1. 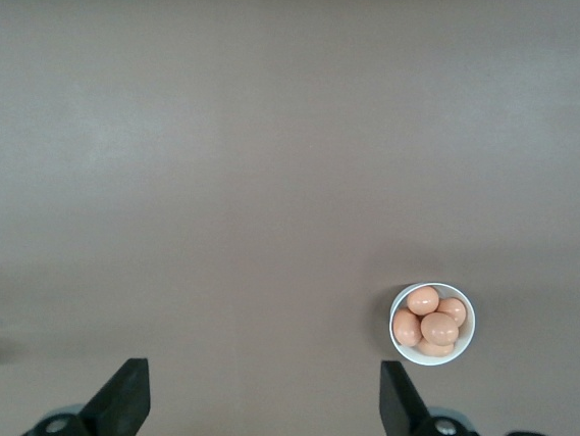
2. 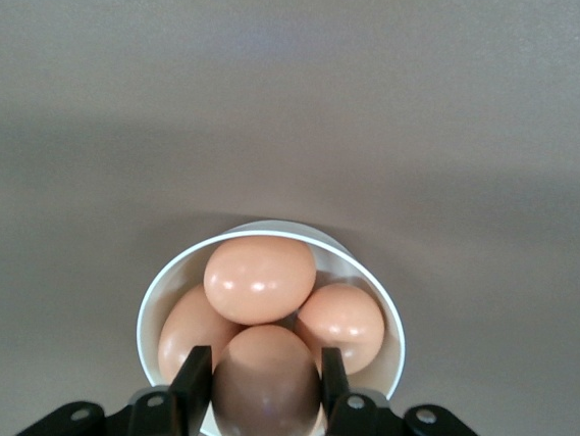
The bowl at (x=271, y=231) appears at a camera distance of 17 centimeters.
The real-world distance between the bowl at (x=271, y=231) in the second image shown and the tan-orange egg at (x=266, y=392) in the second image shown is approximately 6 centimeters.
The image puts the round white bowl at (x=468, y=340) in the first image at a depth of 53 centimeters.
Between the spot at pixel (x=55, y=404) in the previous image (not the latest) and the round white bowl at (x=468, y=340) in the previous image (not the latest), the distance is 62 centimeters.
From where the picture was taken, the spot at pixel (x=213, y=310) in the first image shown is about 58 centimeters away.
